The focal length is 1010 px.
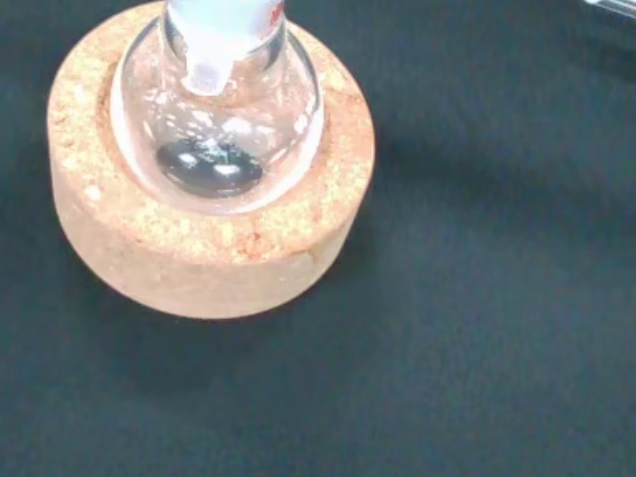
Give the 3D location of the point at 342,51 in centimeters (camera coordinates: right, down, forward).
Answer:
(0.7, -5.6, 30.4)

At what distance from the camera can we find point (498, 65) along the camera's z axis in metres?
0.315

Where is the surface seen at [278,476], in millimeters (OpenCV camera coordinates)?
(-9, 56, 233)

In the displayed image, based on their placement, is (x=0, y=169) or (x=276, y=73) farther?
(x=0, y=169)

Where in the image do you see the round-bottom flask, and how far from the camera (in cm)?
[220, 106], 22.7 cm

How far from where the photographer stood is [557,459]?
25.0cm

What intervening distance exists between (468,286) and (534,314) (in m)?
0.019

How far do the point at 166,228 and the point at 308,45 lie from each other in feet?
0.217

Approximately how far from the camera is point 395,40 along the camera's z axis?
1.020ft

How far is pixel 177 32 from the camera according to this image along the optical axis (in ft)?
0.706

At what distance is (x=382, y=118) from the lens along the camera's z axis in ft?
0.966

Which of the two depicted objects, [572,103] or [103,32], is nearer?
[103,32]

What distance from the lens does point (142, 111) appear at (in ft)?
0.763

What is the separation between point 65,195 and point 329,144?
0.064 m

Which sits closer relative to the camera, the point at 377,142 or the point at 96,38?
the point at 96,38

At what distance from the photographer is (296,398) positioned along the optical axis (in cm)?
24.4

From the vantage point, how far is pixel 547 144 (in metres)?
0.302

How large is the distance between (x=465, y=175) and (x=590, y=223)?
0.127ft
